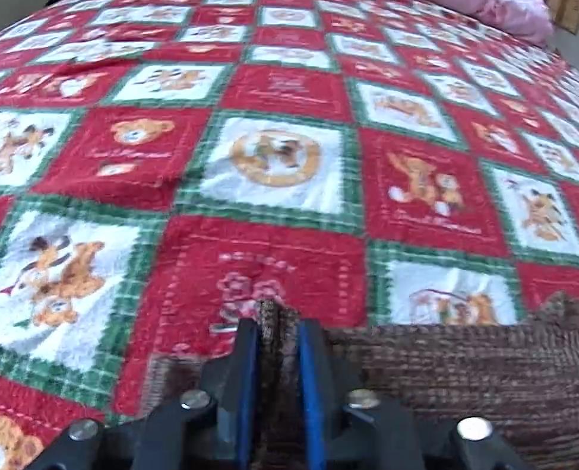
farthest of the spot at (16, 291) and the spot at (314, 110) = the spot at (314, 110)
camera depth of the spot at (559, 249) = 0.197 m
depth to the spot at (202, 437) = 0.067 m
